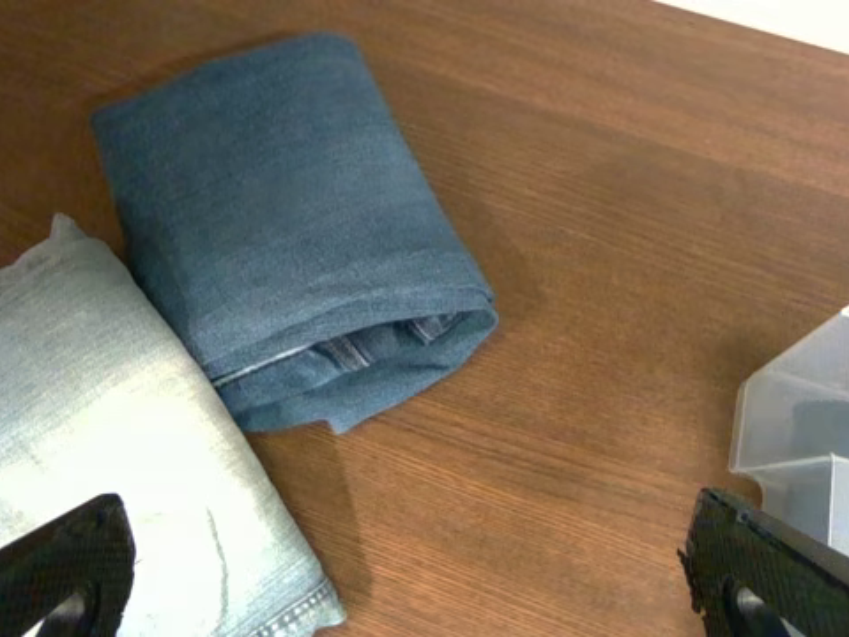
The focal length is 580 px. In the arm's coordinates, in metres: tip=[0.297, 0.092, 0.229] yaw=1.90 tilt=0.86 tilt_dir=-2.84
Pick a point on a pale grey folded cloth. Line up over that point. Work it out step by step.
Pale grey folded cloth: pixel (80, 462)
Spot straight below the gripper: (400, 550)
Error right in the image ~ -0.159 m
Error up in the image ~ 0.038 m
Image right, in the arm's axes = (cos(yaw), sin(yaw)) = (cos(1.90), sin(1.90)) = (-0.323, 0.946)
Image up, in the arm's axes = (-sin(yaw), cos(yaw)) = (-0.946, -0.323)
Move = error right * image right + error up * image up = -0.159 * (-0.323, 0.946) + 0.038 * (-0.946, -0.323) = (0.015, -0.163) m
Target = tip + move = (0.297, 0.092) + (0.015, -0.163) = (0.312, -0.071) m
Length of the move = sqrt(0.015**2 + (-0.163)**2) = 0.164 m
Lined up to begin with (within 0.02 m)? 0.164 >= 0.02, so no
